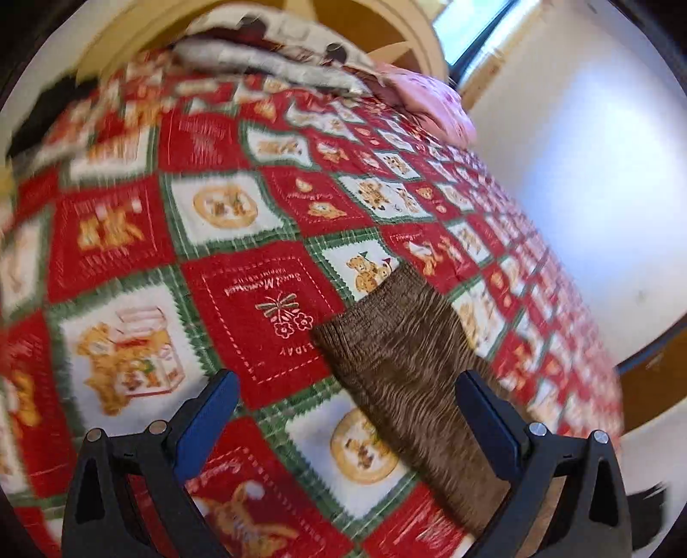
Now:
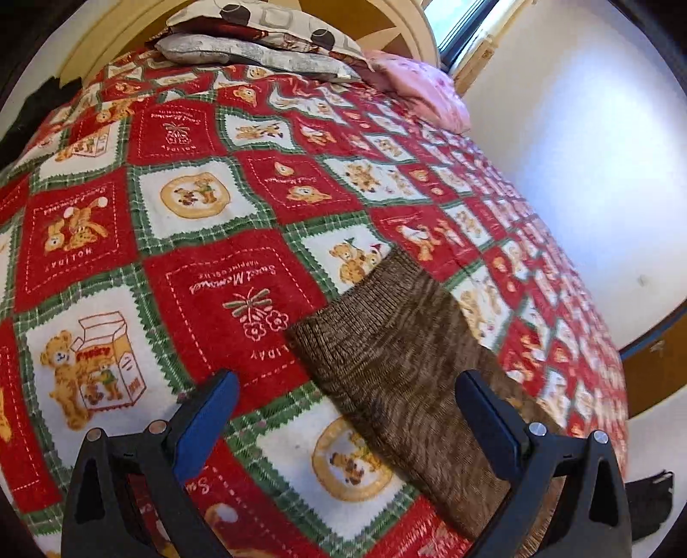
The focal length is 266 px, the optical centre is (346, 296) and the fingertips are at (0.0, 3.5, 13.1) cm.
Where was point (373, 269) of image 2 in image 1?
[384, 280]
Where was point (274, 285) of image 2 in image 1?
[299, 290]
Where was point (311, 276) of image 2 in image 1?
[331, 284]
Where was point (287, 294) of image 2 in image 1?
[311, 299]
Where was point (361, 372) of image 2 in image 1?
[375, 369]
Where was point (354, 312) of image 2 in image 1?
[368, 317]
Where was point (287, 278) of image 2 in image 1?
[310, 285]
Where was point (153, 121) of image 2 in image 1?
[180, 132]
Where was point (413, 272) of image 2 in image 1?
[419, 285]
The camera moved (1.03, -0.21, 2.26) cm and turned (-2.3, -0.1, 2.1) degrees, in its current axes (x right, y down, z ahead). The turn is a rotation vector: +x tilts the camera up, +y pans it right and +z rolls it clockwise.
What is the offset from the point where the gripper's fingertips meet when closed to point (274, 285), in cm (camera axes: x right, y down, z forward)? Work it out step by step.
In image 1: (299, 290)
Lens distortion: small
Without the rotation = (299, 290) rotated by (2.3, 0.1, -2.1) degrees = (299, 281)
Disparity in x = 299 - 274 = 25 px
Pixels from centre = 299 - 346 = -47 px
Depth = (focal length * move right - pixels from centre * move ahead) / disparity = (266 * 1.03 - (-47) * 2.26) / 25 = (273.98 - (-106.22)) / 25 = 380.2 / 25 = 15.2 cm
Right of the camera = (x - centre x) * depth / focal length = (274 - 346) * 15.2 / 266 = -4.1 cm
Down from the camera = (y - centre y) * depth / focal length = (285 - 296) * 15.2 / 266 = -0.6 cm
Offset = (right, down, depth) - fingertips = (-4.1, -0.6, 15.2) - (0.0, 3.5, 13.1) = (-4.1, -4.1, 2.1) cm
Is that point where the fingertips would close? no
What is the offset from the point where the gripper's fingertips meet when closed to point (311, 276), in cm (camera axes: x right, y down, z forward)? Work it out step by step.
In image 1: (331, 284)
Lens distortion: small
Without the rotation = (331, 284) rotated by (2.3, 0.1, -2.1) degrees = (331, 274)
Disparity in x = 331 - 311 = 20 px
Pixels from centre = 331 - 346 = -15 px
Depth = (focal length * move right - pixels from centre * move ahead) / disparity = (266 * 1.03 - (-15) * 2.26) / 20 = (273.98 - (-33.9)) / 20 = 307.88 / 20 = 15.4 cm
Right of the camera = (x - centre x) * depth / focal length = (311 - 346) * 15.4 / 266 = -2.0 cm
Down from the camera = (y - centre y) * depth / focal length = (276 - 296) * 15.4 / 266 = -1.2 cm
Offset = (right, down, depth) - fingertips = (-2.0, -1.2, 15.4) - (0.0, 3.5, 13.1) = (-2.0, -4.7, 2.3) cm
Is that point where the fingertips would close? no
